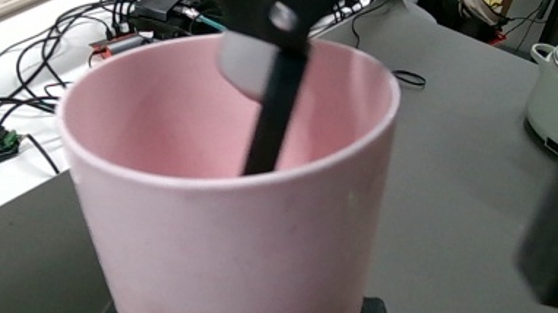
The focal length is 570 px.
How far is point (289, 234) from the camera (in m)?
0.10
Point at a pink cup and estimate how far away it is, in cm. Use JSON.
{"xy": [235, 272], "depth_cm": 9.7}
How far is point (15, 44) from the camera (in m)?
0.97
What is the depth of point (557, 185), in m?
0.17
